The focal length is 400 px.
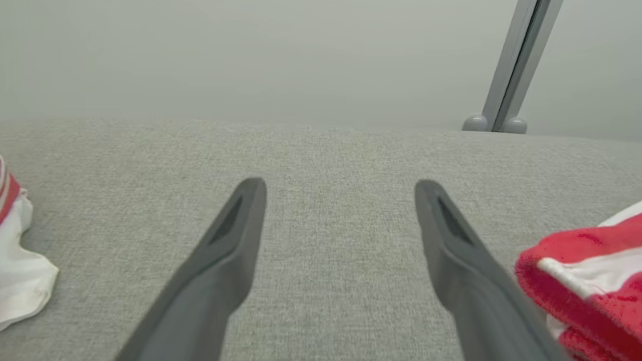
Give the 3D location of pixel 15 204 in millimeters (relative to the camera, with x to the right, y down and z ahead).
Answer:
(-159, 13, 214)

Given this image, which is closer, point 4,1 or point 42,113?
point 4,1

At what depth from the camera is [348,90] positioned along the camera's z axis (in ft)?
2.029

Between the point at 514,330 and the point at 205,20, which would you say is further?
the point at 205,20

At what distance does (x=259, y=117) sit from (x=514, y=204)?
0.475m

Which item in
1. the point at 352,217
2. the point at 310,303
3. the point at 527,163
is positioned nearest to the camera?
the point at 310,303

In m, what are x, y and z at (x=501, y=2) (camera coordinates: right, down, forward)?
(0.255, -0.252, 0.529)

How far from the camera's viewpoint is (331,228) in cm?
23.1

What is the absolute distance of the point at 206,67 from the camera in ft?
1.984

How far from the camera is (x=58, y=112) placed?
0.660 metres

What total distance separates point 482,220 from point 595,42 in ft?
1.662

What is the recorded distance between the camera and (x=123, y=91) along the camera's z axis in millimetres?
635

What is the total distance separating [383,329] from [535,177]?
0.608 feet

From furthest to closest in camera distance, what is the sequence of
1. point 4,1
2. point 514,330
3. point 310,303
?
1. point 4,1
2. point 310,303
3. point 514,330

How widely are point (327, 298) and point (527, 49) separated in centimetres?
56.2

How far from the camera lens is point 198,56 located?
59.5cm

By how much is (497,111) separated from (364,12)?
28.1 centimetres

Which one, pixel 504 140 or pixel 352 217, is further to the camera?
pixel 504 140

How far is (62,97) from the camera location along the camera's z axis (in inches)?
25.37

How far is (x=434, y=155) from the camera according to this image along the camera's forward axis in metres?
0.311

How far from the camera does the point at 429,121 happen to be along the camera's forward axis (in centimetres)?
64.6

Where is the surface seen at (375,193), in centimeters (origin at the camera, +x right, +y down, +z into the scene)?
(3.6, 0.9, 26.1)

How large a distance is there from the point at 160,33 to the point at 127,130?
0.312 m
